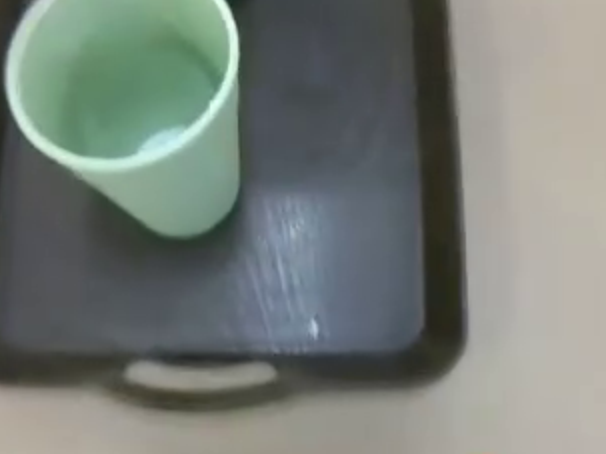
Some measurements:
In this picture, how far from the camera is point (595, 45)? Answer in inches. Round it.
Approx. 18 in.
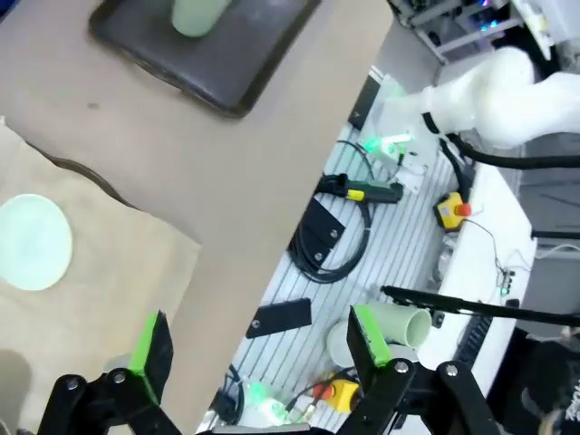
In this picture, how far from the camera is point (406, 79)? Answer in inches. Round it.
Approx. 74 in.
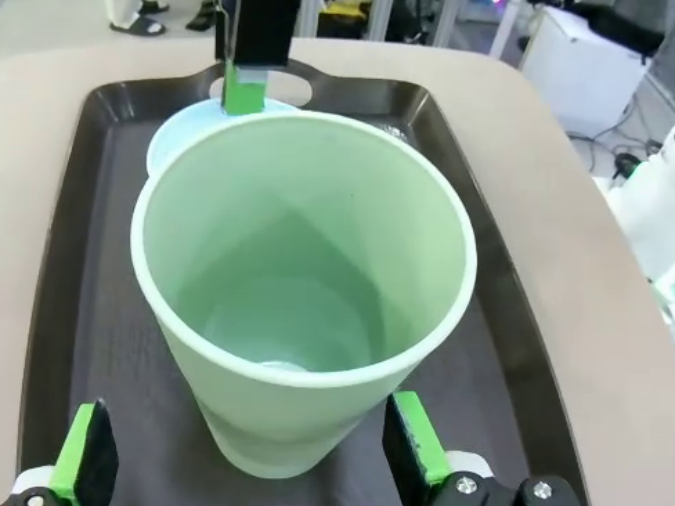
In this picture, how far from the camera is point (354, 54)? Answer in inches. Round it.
Approx. 19 in.
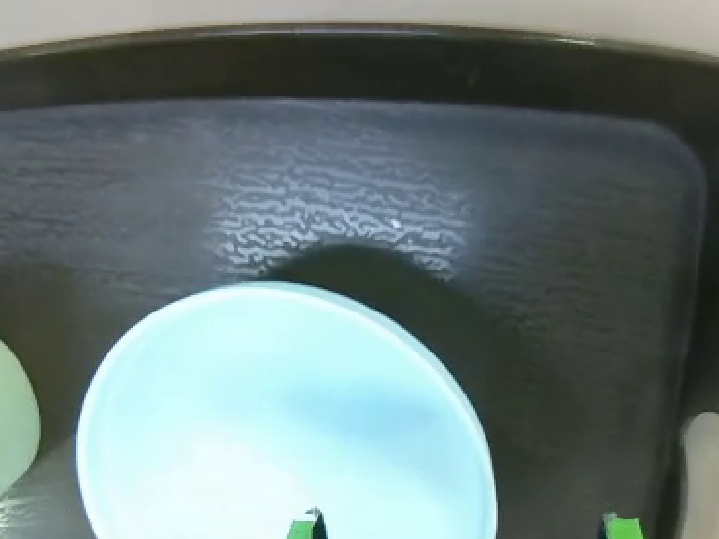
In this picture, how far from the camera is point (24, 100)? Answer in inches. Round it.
Approx. 9 in.
